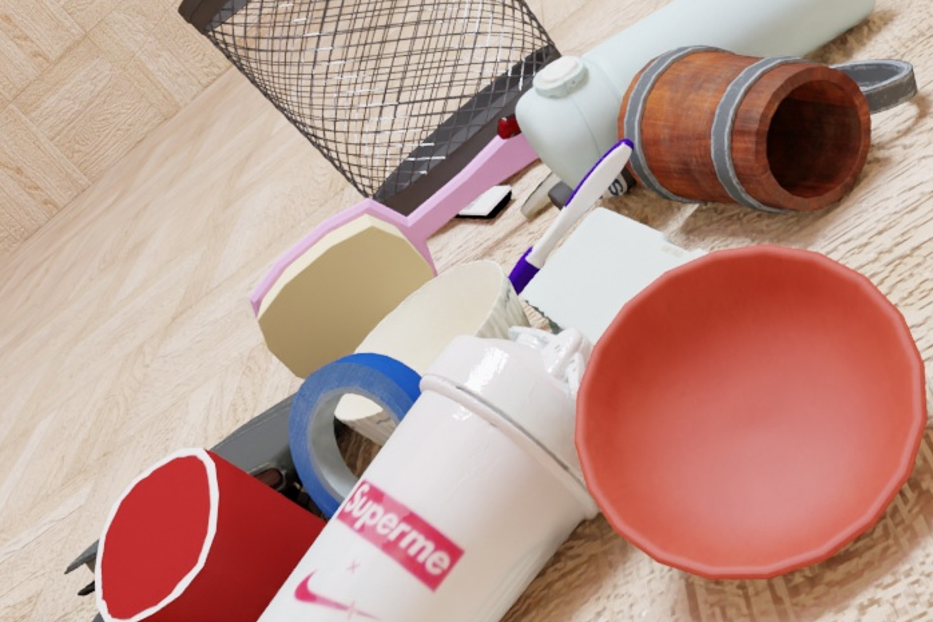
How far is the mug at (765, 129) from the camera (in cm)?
61.4
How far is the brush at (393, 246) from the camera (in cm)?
81.3
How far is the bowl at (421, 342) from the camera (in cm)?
64.6
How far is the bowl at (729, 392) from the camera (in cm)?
43.7
